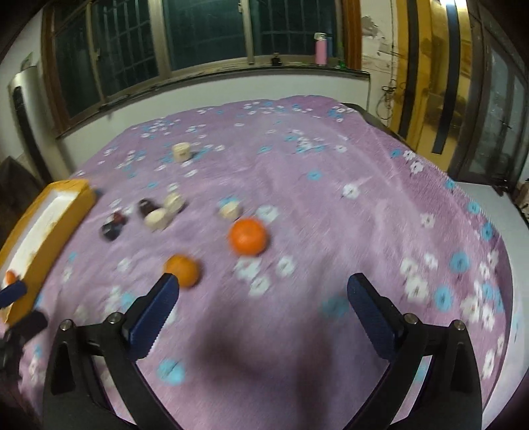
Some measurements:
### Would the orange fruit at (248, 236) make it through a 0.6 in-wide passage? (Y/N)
N

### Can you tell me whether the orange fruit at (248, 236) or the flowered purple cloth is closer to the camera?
the flowered purple cloth

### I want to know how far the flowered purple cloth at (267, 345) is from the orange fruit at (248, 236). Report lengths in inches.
approximately 3.5 in

